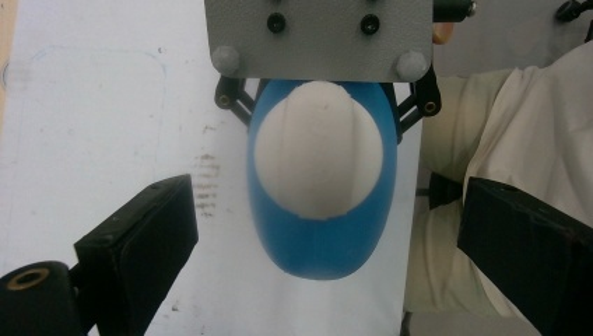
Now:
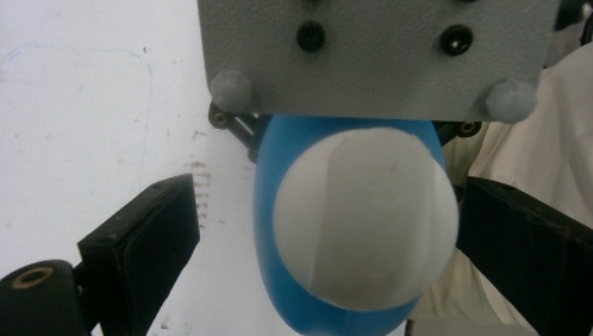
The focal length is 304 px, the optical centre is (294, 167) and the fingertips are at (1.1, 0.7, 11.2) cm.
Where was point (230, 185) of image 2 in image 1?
[236, 175]
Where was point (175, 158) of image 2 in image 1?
[187, 151]
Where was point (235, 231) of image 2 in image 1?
[242, 219]
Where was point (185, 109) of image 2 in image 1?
[196, 105]
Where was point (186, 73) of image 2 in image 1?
[197, 71]
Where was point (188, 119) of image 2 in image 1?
[198, 115]
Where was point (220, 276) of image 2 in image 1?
[227, 262]
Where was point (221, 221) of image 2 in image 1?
[229, 210]
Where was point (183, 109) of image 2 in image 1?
[194, 105]
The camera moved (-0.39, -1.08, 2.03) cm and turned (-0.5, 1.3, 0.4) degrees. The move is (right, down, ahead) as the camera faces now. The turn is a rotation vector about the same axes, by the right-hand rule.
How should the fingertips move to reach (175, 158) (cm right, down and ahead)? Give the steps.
Same point in image 1: (187, 151)
Lens distortion: small
With the camera's turn undone = (187, 151) rotated by (0.5, -1.3, -0.4) degrees = (179, 149)
Shift in y = 149 - 158 = -9 px, too small to triangulate
Depth by eye ≈ 32.5 cm
Right of the camera = (x - centre x) × depth / focal length = (175 - 294) × 32.5 / 304 = -12.7 cm
Down from the camera = (y - centre y) × depth / focal length = (158 - 167) × 32.5 / 304 = -1.0 cm
From the fingertips = (right, down, depth) - fingertips = (-12.7, -1.0, 32.5) - (1.1, 0.7, 11.2) = (-13.8, -1.7, 21.3) cm
If I closed now, would that point be between the fingertips? no
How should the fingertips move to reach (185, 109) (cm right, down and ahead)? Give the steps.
Same point in image 1: (196, 105)
Lens distortion: small
With the camera's turn undone = (196, 105) rotated by (0.5, -1.3, -0.4) degrees = (188, 102)
Shift in y = 102 - 109 = -7 px, too small to triangulate
Depth by eye ≈ 32.4 cm
Right of the camera = (x - centre x) × depth / focal length = (185 - 294) × 32.4 / 304 = -11.6 cm
Down from the camera = (y - centre y) × depth / focal length = (109 - 167) × 32.4 / 304 = -6.2 cm
From the fingertips = (right, down, depth) - fingertips = (-11.6, -6.2, 32.4) - (1.1, 0.7, 11.2) = (-12.7, -6.9, 21.2) cm
If I closed now, would that point be between the fingertips? no
